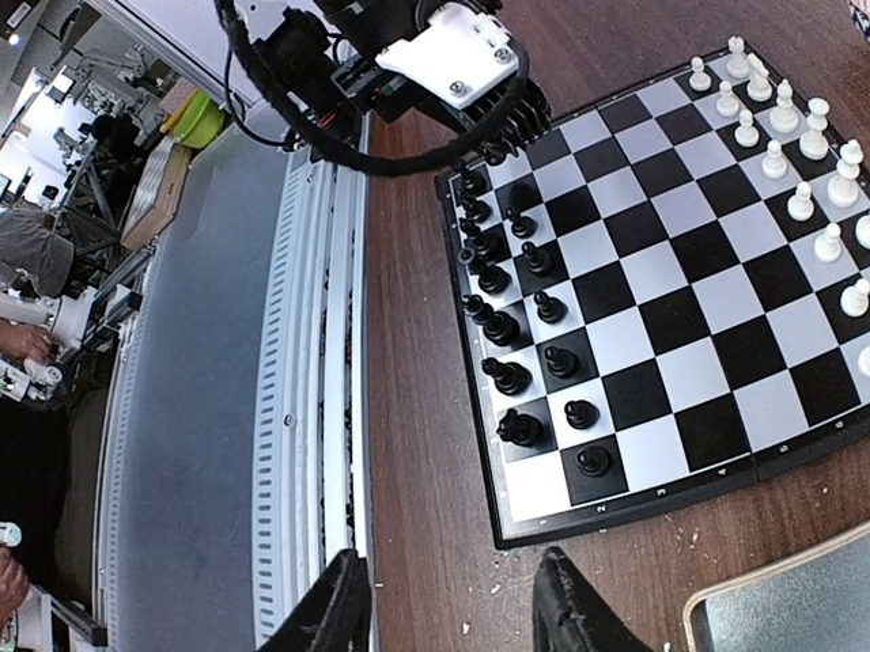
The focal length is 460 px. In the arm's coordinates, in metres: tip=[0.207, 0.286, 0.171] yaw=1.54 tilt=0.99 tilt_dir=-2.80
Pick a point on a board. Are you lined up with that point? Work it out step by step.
Board: pixel (711, 336)
Spot straight below the gripper: (595, 546)
Error right in the picture ≈ 0.079 m
Error up in the picture ≈ 0.096 m
Picture right, in the arm's axes = (cos(yaw), sin(yaw)) = (cos(1.54), sin(1.54)) = (0.031, 1.000)
Picture up, in the arm's axes = (-sin(yaw), cos(yaw)) = (-1.000, 0.031)
Move = error right × picture right + error up × picture up = 0.079 × (0.031, 1.000) + 0.096 × (-1.000, 0.031) = (-0.094, 0.082) m
New position = tip + move = (0.207, 0.286) + (-0.094, 0.082) = (0.113, 0.368) m
Length of the move = √((-0.094)² + 0.082²) = 0.125 m
Lined up (within 0.02 m)? 0.125 ≥ 0.02, so no
